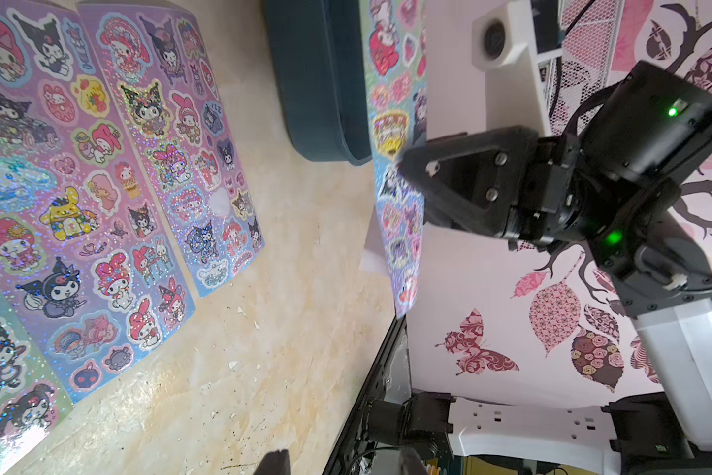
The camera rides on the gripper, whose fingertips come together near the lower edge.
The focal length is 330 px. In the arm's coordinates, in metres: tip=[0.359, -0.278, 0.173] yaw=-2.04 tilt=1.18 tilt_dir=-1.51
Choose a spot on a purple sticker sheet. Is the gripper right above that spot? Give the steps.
Purple sticker sheet: at (151, 56)
Going straight down, the gripper lands at: (50, 397)
Error right in the image ≈ 0.044 m
Error up in the image ≈ 0.181 m
Image right, in the arm's axes = (cos(yaw), sin(yaw)) = (cos(-2.04), sin(-2.04)) = (-0.452, -0.892)
Image up, in the arm's axes = (-sin(yaw), cos(yaw)) = (0.892, -0.452)
Move = error right × image right + error up × image up = 0.044 × (-0.452, -0.892) + 0.181 × (0.892, -0.452) = (0.142, -0.121) m
New position = tip + move = (0.359, -0.278) + (0.142, -0.121) = (0.501, -0.399) m
Distance to move = √(0.142² + (-0.121)²) = 0.187 m
Lined up (within 0.02 m)? 0.187 ≥ 0.02, so no
